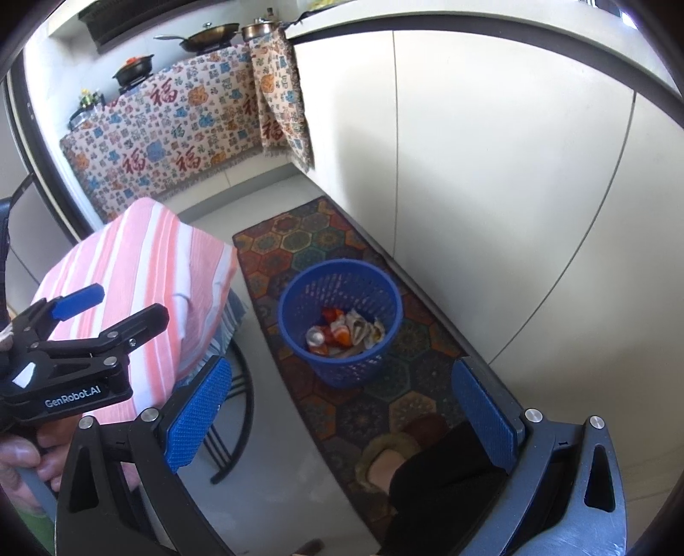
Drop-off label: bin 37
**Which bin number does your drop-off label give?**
Bin 37

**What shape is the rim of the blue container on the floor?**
The rim is round.

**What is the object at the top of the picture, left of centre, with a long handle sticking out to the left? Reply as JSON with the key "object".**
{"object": "frying pan"}

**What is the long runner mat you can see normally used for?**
Covering the floor

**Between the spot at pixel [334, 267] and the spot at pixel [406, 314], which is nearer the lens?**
the spot at pixel [334, 267]

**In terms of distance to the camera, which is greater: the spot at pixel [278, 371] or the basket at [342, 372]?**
the spot at pixel [278, 371]

